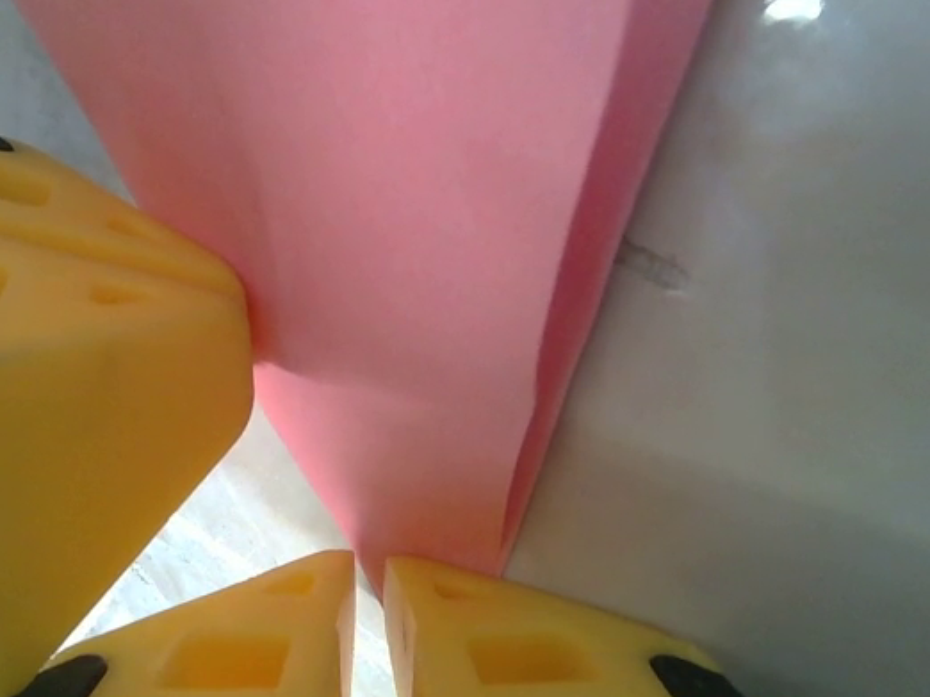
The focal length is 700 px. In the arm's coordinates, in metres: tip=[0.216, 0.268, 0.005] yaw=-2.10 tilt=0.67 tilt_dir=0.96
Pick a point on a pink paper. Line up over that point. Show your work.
Pink paper: at (391, 91)
Where the gripper would land: (383, 582)
Offset right in the picture ~ 0.009 m
Offset up in the picture ~ 0.064 m
Picture right, in the arm's axes = (cos(yaw), sin(yaw)) = (cos(-2.10), sin(-2.10)) = (-0.505, -0.863)
Picture up, in the arm's axes = (-sin(yaw), cos(yaw)) = (0.863, -0.505)
Move = offset right * picture right + offset up * picture up = 0.009 * (-0.505, -0.863) + 0.064 * (0.863, -0.505) = (0.051, -0.040) m
Goal = tip + move = (0.216, 0.268) + (0.051, -0.040) = (0.267, 0.228) m
Distance to move = sqrt(0.051**2 + (-0.040)**2) = 0.065 m
Already lined up (within 0.02 m)? 0.065 >= 0.02, so no
